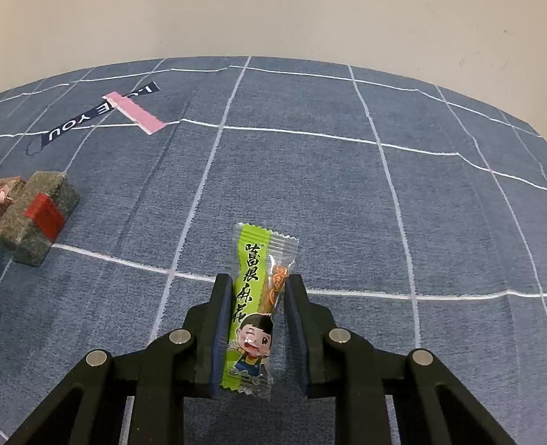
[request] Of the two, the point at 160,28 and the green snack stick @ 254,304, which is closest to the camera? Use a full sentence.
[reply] Of the point at 160,28 and the green snack stick @ 254,304, the camera is closer to the green snack stick @ 254,304.
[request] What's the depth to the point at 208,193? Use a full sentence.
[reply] The range from the camera to the point at 208,193 is 164 mm.
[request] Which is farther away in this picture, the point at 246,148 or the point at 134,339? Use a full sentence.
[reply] Between the point at 246,148 and the point at 134,339, the one lying at greater depth is the point at 246,148.
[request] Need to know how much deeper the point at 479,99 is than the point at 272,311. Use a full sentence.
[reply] Compared with the point at 272,311, the point at 479,99 is farther from the lens by 187 mm.
